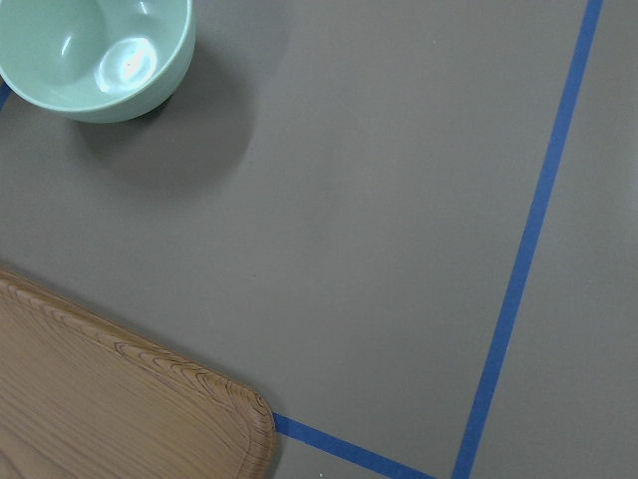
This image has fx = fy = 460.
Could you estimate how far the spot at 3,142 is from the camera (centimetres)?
Roughly 34.8 centimetres

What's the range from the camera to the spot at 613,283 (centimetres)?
Roughly 29.5 centimetres

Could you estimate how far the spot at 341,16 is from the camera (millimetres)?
Roughly 353 millimetres

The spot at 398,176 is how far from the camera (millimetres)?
Roughly 321 millimetres

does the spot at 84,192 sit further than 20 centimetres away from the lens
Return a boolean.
True

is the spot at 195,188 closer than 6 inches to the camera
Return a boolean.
False

